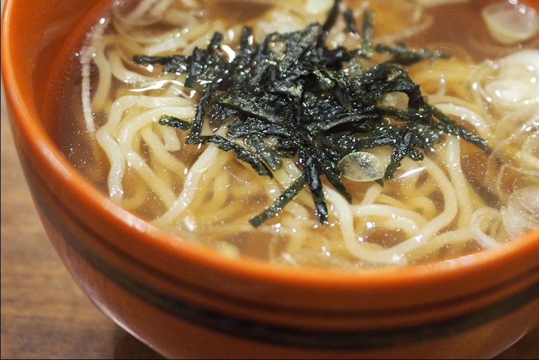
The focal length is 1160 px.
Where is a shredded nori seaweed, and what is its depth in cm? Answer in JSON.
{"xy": [309, 103], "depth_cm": 22.4}
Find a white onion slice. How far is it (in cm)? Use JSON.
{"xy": [531, 77], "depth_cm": 24.9}
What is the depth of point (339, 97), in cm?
22.6
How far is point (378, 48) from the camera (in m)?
0.248
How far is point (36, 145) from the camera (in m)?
0.182
